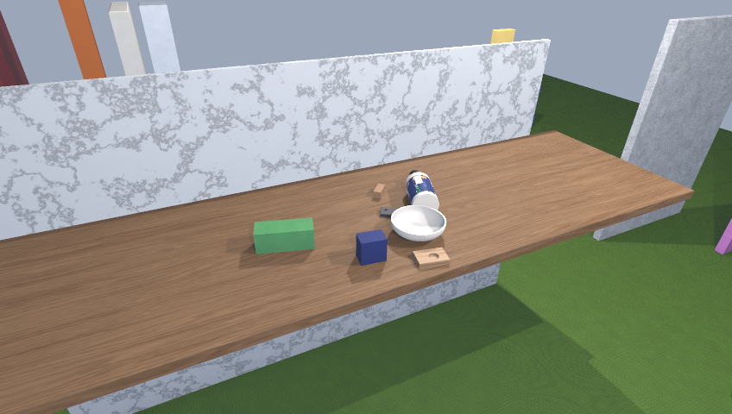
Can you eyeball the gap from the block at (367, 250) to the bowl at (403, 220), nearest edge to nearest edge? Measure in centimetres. ~5cm
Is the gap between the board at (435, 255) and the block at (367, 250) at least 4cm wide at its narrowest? Yes
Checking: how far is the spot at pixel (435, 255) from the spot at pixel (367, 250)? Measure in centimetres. ~16cm
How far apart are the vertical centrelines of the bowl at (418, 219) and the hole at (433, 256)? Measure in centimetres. ~11cm
